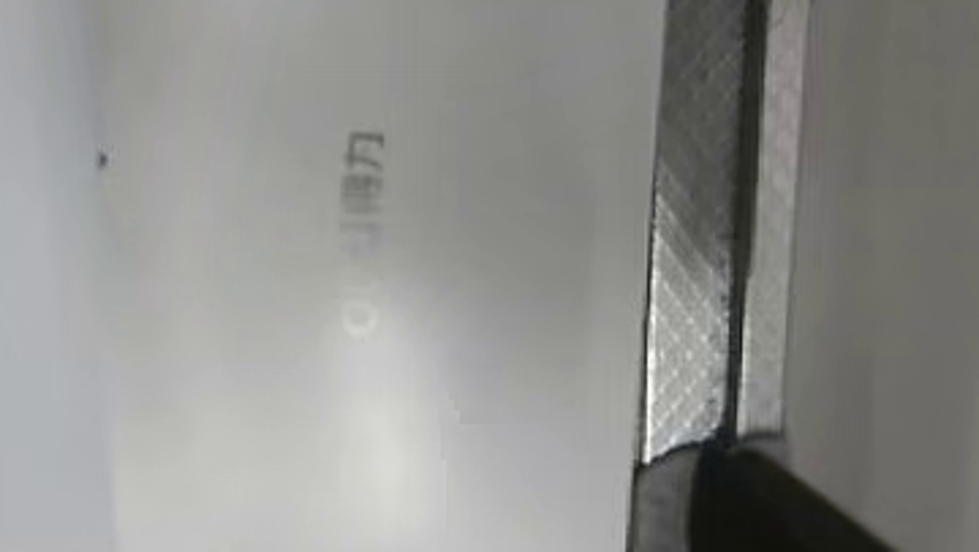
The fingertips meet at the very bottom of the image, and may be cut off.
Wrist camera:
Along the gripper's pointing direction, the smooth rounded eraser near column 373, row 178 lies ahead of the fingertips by 4.1cm.
